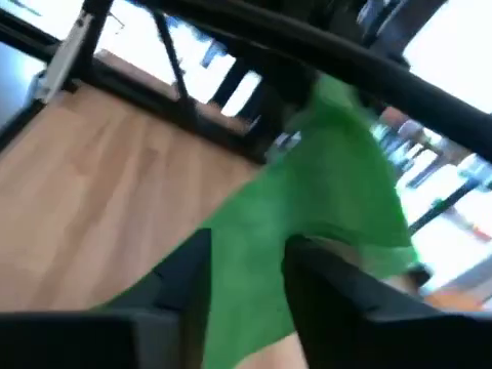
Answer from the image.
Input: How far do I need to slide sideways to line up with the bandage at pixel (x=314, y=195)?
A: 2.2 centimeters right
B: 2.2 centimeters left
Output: A
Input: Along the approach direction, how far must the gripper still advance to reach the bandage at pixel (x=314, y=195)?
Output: 0.7 centimeters.
